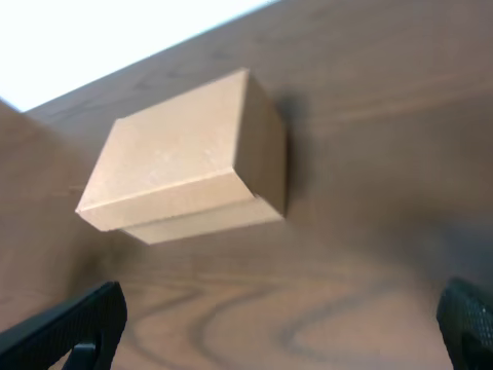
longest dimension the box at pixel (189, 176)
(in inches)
8.7in.
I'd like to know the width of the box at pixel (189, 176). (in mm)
156mm.
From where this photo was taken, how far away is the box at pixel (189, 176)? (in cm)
29.3cm.
